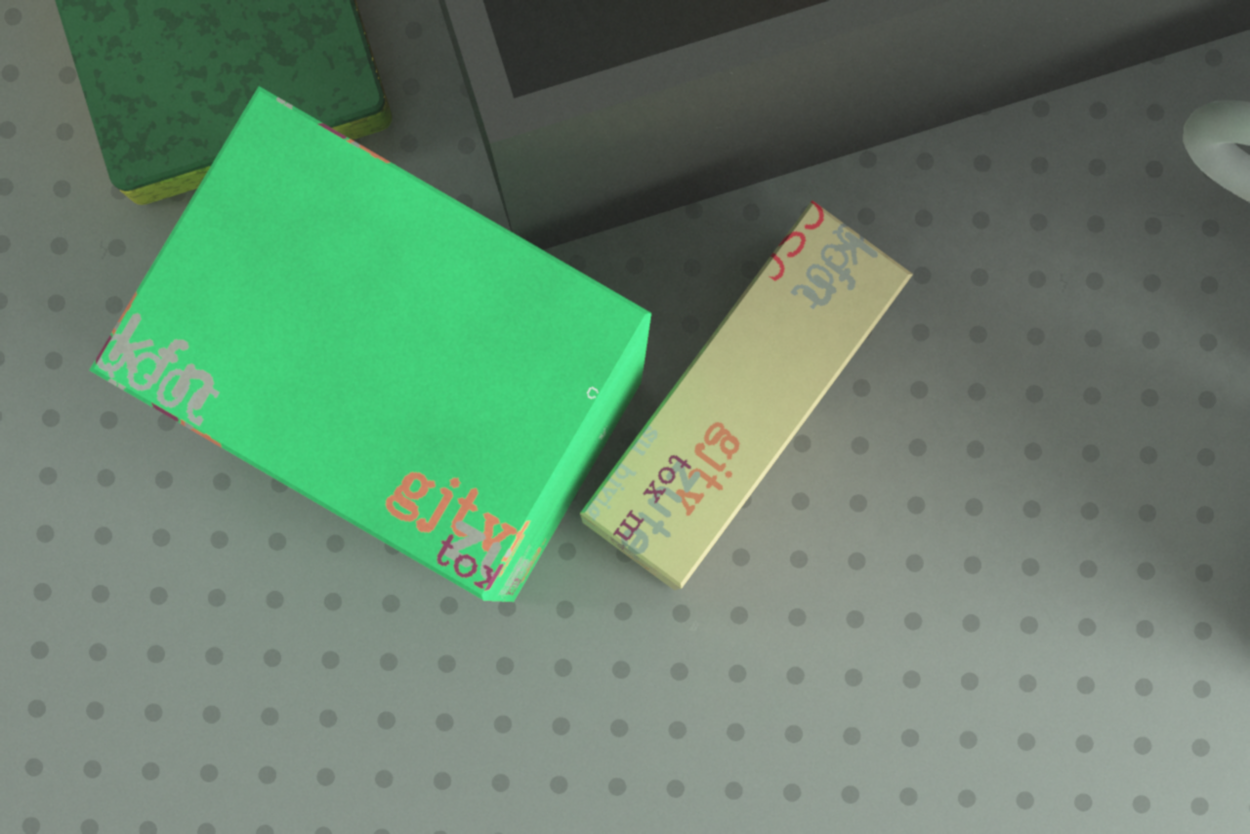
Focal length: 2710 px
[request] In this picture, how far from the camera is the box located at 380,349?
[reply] approximately 52.1cm
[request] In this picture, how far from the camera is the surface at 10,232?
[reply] approximately 69.0cm
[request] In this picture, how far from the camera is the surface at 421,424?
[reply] approximately 52.1cm
